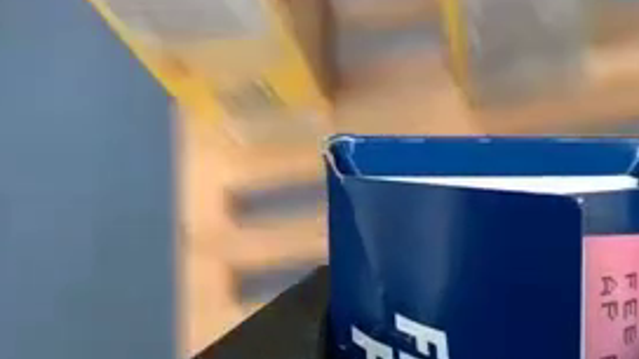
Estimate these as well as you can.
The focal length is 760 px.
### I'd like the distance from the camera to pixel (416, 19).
About 26.5 centimetres.

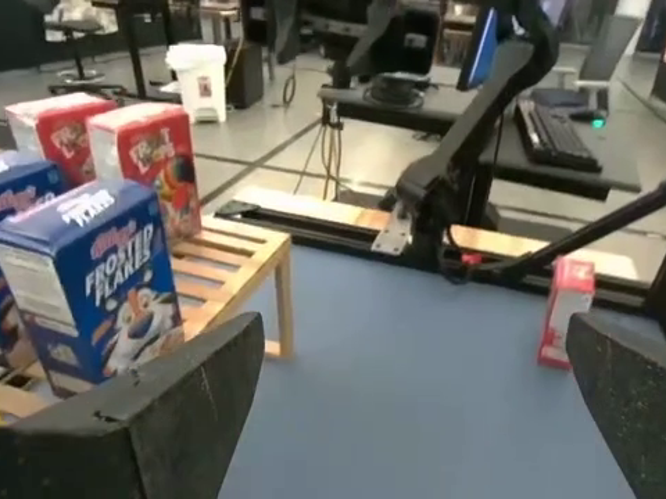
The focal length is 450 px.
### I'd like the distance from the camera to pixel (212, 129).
About 400.1 centimetres.

